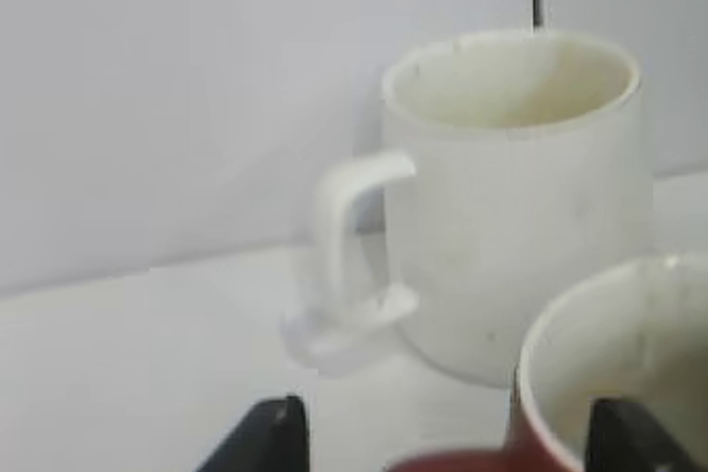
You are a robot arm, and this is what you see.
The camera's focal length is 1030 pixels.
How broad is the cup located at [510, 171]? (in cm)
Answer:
Approx. 10.8 cm
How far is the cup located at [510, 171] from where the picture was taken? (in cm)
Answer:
Approx. 29.6 cm
